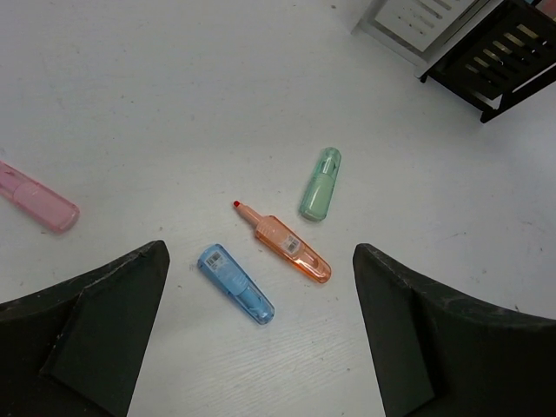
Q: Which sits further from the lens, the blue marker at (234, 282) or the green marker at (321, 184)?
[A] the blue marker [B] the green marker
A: B
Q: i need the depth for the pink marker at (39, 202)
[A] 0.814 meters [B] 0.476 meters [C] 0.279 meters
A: C
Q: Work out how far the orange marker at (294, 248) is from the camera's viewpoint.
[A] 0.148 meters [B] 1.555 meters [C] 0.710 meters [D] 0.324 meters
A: D
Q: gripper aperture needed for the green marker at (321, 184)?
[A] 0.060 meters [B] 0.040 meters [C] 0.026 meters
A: C
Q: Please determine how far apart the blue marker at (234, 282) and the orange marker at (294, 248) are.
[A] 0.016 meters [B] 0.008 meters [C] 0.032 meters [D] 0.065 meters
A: D
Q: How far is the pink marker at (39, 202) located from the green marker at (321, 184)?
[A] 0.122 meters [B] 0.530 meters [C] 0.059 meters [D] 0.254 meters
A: D
